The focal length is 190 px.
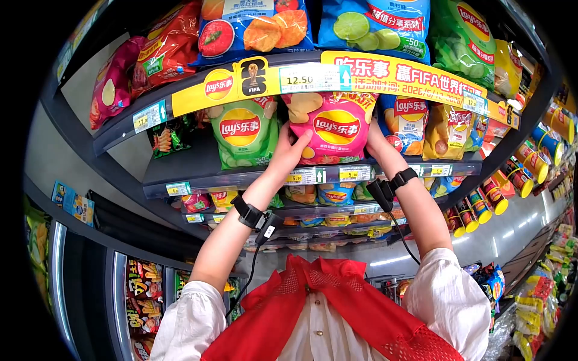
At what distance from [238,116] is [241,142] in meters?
0.055

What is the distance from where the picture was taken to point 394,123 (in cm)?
34.7

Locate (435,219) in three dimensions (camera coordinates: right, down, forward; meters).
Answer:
(0.222, 0.045, 0.262)

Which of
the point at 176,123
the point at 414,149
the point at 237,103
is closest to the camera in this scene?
the point at 237,103

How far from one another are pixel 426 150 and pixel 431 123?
0.245ft

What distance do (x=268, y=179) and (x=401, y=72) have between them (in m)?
0.280

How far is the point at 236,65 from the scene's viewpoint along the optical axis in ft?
0.630

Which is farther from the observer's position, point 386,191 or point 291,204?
point 291,204

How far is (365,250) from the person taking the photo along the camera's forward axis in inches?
55.82

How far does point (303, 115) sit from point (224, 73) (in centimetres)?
14.0

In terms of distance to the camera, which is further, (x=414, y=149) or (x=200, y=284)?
(x=414, y=149)

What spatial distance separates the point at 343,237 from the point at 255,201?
2.979 feet

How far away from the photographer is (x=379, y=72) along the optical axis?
0.664 ft

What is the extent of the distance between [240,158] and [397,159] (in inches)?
12.57

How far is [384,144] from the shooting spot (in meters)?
0.343

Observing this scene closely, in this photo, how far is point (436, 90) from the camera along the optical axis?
0.207 meters

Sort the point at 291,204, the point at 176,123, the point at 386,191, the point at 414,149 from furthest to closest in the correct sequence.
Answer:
the point at 291,204 > the point at 176,123 > the point at 414,149 > the point at 386,191

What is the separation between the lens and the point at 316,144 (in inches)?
13.25

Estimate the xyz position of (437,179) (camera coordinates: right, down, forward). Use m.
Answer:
(0.533, -0.056, 0.615)

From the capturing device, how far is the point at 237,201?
0.310 m

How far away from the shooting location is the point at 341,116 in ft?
0.889

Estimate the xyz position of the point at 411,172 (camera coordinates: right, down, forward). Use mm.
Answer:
(208, -41, 324)

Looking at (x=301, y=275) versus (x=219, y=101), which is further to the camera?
(x=301, y=275)
